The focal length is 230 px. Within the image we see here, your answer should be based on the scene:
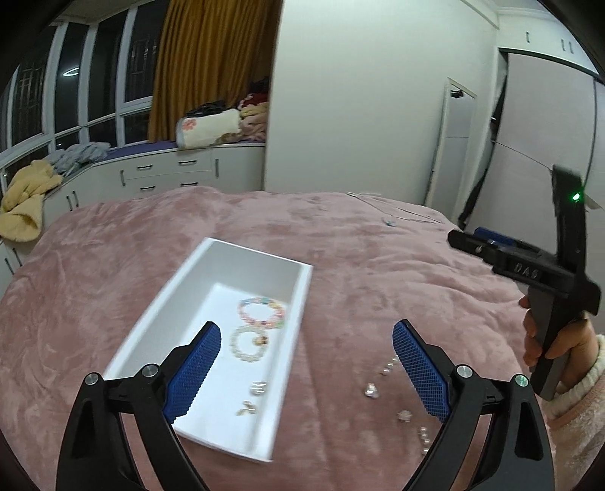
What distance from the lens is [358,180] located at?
141.0 centimetres

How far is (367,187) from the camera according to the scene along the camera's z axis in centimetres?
145.9

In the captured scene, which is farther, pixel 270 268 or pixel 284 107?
pixel 284 107

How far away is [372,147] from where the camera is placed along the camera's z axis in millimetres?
1287

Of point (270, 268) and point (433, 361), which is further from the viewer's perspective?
point (270, 268)

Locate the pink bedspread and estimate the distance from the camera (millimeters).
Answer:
[378,264], 561 millimeters

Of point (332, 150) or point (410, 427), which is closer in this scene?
point (410, 427)

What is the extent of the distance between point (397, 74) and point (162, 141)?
1922 millimetres

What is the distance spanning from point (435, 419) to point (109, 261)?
29.90 inches

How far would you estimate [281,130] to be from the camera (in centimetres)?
110.8

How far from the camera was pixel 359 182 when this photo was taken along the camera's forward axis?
141.8cm

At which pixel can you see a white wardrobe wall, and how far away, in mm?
(360, 113), 1132 mm

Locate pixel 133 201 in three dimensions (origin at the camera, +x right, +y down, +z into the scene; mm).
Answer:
(-613, -214, 644)

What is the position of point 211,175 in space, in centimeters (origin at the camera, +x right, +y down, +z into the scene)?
(-66.3, -60.9, 147.3)

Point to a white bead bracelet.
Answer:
(248, 342)

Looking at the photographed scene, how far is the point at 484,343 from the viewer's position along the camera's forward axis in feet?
1.22

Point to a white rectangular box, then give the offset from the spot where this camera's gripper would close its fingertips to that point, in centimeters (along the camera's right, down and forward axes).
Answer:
(181, 298), offset (-17.5, 1.9, 16.4)

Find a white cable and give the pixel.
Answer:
[392,214]

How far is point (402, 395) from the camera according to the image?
12.00 inches

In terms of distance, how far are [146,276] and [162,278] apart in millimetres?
36

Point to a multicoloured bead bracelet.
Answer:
(261, 311)

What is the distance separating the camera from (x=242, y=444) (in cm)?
21.9

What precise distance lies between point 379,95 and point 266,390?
1.50 metres
